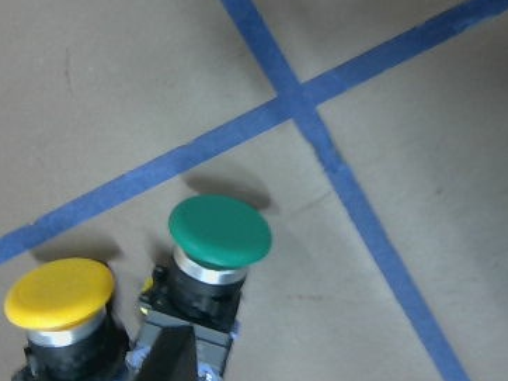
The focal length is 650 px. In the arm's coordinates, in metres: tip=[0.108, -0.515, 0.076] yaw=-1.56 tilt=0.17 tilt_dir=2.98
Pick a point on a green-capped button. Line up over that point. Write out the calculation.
Green-capped button: pixel (218, 232)
Spot straight below the gripper: (378, 192)
Error right in the image ≈ -0.058 m
Error up in the image ≈ -0.009 m
Image right, in the arm's axes = (cos(yaw), sin(yaw)) = (cos(-1.56), sin(-1.56)) = (0.011, -1.000)
Image up, in the arm's axes = (-sin(yaw), cos(yaw)) = (1.000, 0.011)
Move = error right · image right + error up · image up = -0.058 · (0.011, -1.000) + (-0.009) · (1.000, 0.011) = (-0.010, 0.058) m
New position = tip + move = (0.108, -0.515) + (-0.010, 0.058) = (0.098, -0.457) m
Distance to move = √((-0.010)² + 0.058²) = 0.059 m
Lined up before the move (within 0.02 m)? 0.059 ≥ 0.02, so no
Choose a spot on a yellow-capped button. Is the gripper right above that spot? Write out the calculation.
Yellow-capped button: pixel (59, 291)
Spot straight below the gripper: (378, 192)
Error right in the image ≈ -0.119 m
Error up in the image ≈ -0.035 m
Image right, in the arm's axes = (cos(yaw), sin(yaw)) = (cos(-1.56), sin(-1.56)) = (0.011, -1.000)
Image up, in the arm's axes = (-sin(yaw), cos(yaw)) = (1.000, 0.011)
Move = error right · image right + error up · image up = -0.119 · (0.011, -1.000) + (-0.035) · (1.000, 0.011) = (-0.036, 0.119) m
New position = tip + move = (0.108, -0.515) + (-0.036, 0.119) = (0.072, -0.396) m
Distance to move = √((-0.036)² + 0.119²) = 0.124 m
Lined up (within 0.02 m)? 0.124 ≥ 0.02, so no
